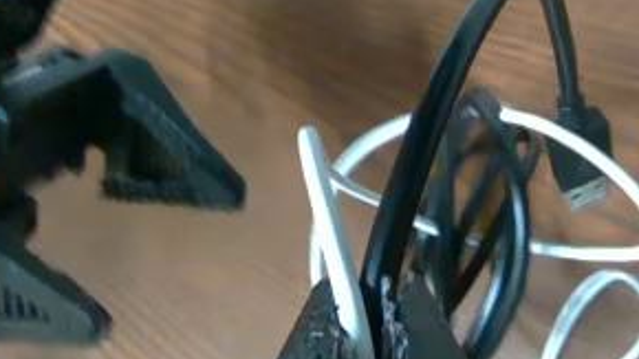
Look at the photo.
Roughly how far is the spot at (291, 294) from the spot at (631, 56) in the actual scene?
I'd say 218 mm.

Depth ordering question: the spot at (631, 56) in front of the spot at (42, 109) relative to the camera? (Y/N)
N

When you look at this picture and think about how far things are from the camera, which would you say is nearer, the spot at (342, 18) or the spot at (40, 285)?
Closer: the spot at (40, 285)

